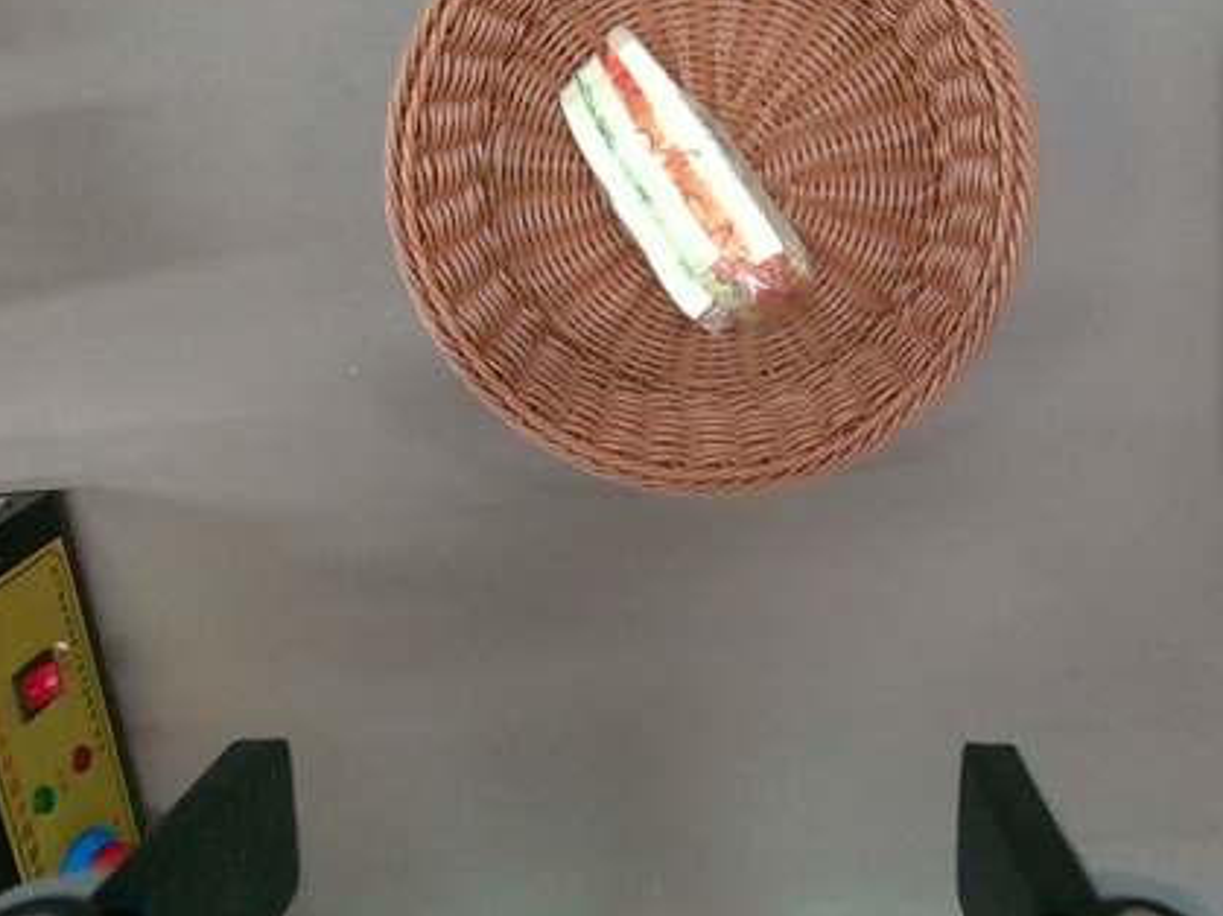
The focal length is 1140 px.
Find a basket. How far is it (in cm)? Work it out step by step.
Pixel: (480, 240)
Edges: (386, 163), (1034, 163)
Size in pixels = 1034 − 386 = 648 px
Real size ≈ 29.0 cm
Distance = focal length × real size / size in pixels = 1140 × 29.0 / 648 = 51.0 cm
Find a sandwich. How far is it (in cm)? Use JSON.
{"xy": [681, 188], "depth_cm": 46.7}
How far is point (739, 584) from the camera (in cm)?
62.2
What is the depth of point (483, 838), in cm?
66.7
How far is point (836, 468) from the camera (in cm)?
54.6
